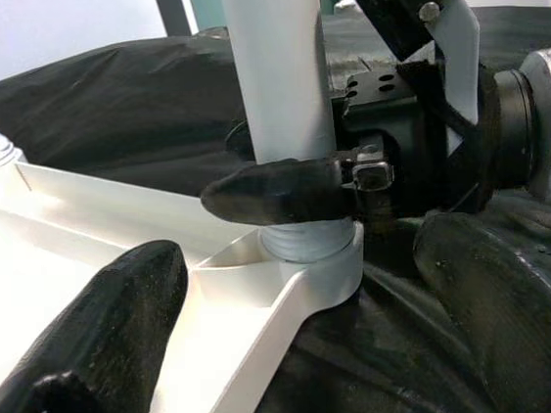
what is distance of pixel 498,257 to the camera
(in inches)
2.9 in

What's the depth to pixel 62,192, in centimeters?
31.0 cm

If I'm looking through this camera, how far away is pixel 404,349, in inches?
7.0 in

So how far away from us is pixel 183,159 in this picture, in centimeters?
33.1 cm

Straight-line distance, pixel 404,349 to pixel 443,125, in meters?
0.101 m

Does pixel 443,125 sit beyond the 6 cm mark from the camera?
Yes

